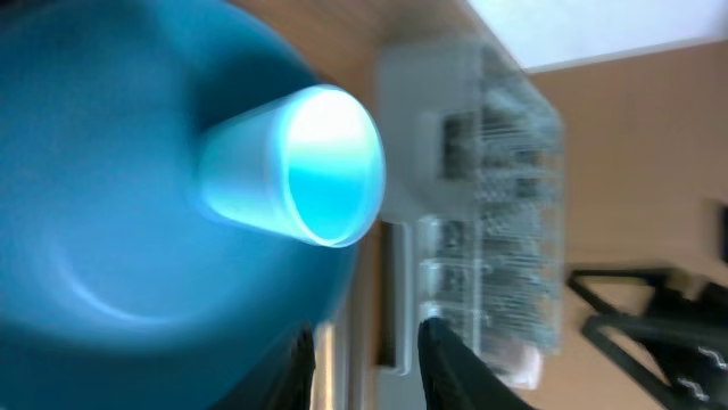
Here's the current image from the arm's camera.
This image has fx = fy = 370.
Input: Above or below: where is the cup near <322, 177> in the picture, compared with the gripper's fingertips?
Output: above
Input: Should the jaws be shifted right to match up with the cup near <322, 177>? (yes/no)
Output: no
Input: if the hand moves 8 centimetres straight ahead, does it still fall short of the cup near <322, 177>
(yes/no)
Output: yes
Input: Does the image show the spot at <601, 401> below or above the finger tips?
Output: below
